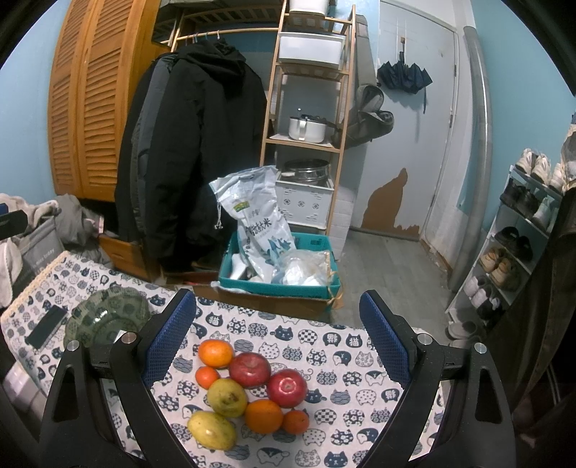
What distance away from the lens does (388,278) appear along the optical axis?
4.076ft

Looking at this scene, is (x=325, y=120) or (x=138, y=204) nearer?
(x=138, y=204)

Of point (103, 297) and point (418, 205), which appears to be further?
point (418, 205)

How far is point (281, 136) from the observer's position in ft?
2.762

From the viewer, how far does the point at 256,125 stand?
2.698 feet

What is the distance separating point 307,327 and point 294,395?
17.2 cm

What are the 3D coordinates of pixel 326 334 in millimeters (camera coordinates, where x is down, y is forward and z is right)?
(219, 434, 103)

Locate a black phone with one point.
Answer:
(47, 329)

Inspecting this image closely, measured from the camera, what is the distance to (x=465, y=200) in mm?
1190

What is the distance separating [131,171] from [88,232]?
0.486m

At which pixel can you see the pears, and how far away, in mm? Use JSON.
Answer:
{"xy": [228, 397], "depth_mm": 251}

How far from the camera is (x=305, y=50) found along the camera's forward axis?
55.9cm

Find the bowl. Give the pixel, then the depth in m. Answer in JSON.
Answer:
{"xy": [108, 319], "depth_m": 0.395}

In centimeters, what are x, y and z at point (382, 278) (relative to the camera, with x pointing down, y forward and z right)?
(28.1, 123.7, 63.9)

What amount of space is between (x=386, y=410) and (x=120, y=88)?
1.209 metres

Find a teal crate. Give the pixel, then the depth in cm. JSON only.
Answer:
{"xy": [281, 289], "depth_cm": 60.6}

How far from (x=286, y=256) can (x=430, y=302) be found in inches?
40.03

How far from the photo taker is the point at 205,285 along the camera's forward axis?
83.3 cm

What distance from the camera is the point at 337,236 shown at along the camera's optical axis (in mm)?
1248

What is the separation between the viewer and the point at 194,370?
33.6 cm

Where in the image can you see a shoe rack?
(518, 238)

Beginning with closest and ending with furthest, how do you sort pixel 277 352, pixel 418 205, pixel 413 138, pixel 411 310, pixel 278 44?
pixel 277 352
pixel 278 44
pixel 411 310
pixel 413 138
pixel 418 205
